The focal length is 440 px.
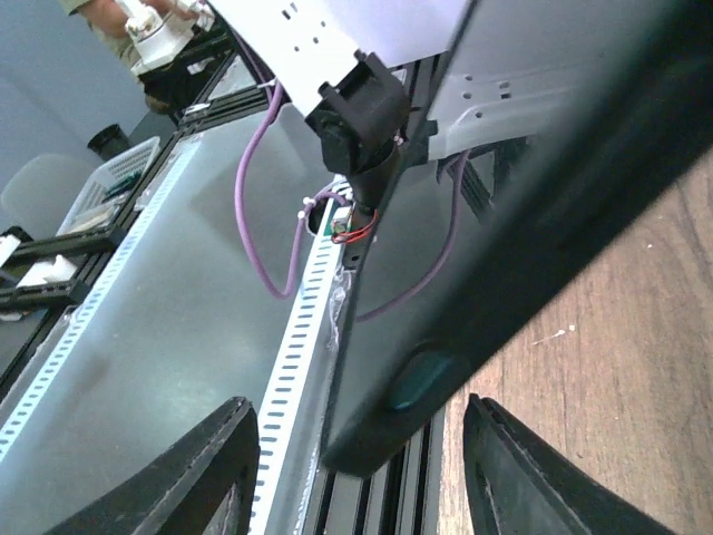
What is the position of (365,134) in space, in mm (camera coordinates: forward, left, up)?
(377, -10, 115)

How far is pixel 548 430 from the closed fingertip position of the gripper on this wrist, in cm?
24.1

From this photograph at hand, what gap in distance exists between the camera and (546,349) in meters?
0.320

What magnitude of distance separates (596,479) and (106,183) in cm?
140.9

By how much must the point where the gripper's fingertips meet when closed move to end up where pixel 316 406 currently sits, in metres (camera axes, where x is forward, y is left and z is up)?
(0.273, 0.033, -0.083)

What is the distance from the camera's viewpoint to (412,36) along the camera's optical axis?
649 mm

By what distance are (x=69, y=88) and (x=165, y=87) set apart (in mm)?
2243

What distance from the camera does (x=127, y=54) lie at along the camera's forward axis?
4.348 feet

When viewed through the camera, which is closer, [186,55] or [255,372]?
[255,372]

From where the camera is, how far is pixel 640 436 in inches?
10.39

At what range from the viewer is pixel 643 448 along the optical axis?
259mm

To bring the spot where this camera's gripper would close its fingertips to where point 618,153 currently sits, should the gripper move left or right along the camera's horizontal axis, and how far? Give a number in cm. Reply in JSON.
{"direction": "right", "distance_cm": 2.2}

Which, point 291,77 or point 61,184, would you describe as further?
point 61,184

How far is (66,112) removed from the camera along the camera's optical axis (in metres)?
2.962

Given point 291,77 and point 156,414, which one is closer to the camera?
point 291,77

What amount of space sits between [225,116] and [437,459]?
76.9 centimetres

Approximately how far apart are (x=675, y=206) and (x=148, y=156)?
1.248 m

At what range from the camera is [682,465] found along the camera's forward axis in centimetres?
24.7

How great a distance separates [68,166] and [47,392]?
989 mm

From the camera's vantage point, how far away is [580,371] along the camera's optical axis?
0.985 ft

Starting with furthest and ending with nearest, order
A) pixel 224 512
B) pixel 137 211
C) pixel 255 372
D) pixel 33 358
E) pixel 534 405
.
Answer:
pixel 137 211, pixel 33 358, pixel 255 372, pixel 534 405, pixel 224 512

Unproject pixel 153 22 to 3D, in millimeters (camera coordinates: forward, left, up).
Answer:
(1187, 555, 675)

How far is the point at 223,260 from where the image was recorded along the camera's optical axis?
0.554 meters

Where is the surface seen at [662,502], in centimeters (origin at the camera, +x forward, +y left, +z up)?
(24.1, -17.2, -13.1)

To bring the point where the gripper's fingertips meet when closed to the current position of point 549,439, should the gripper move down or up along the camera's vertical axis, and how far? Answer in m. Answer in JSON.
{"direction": "down", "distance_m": 0.078}

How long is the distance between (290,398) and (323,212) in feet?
0.777

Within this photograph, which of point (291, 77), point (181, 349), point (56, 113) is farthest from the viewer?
point (56, 113)
